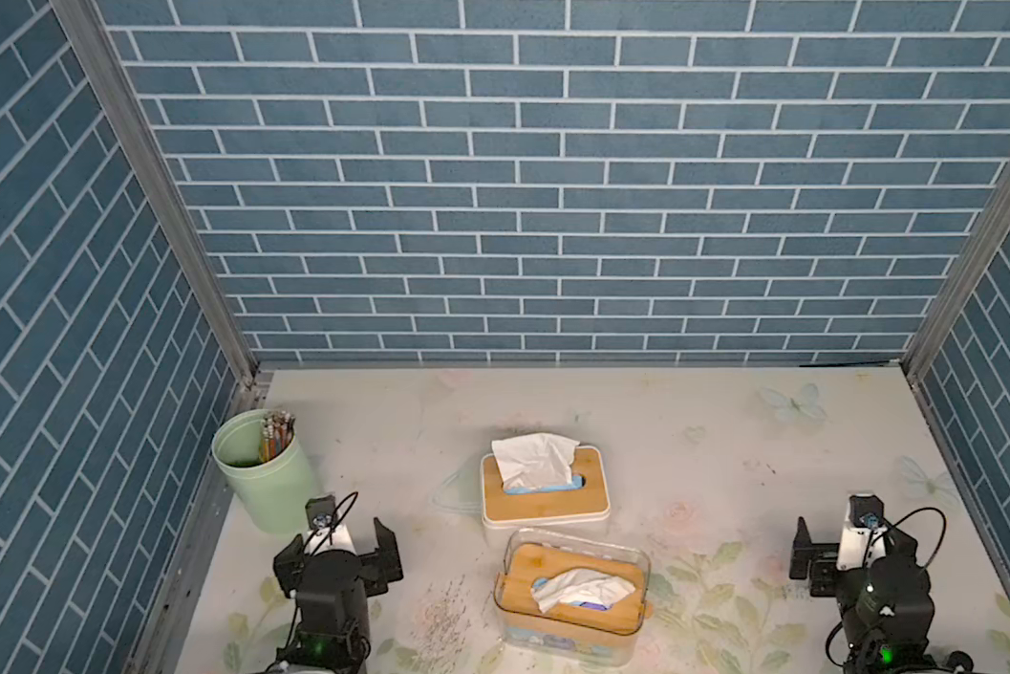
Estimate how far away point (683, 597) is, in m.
0.957
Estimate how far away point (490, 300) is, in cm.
116.0
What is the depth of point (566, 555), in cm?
90.8
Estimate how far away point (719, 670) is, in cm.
89.5
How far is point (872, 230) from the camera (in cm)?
106.6
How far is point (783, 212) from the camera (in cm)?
103.6
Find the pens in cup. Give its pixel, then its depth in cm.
(275, 431), 90.6 cm
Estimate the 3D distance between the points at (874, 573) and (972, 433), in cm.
54.9
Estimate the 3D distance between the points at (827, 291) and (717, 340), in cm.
19.5
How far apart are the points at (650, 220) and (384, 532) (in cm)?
58.7
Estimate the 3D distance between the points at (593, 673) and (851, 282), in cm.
73.9
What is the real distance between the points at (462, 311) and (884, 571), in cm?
75.5
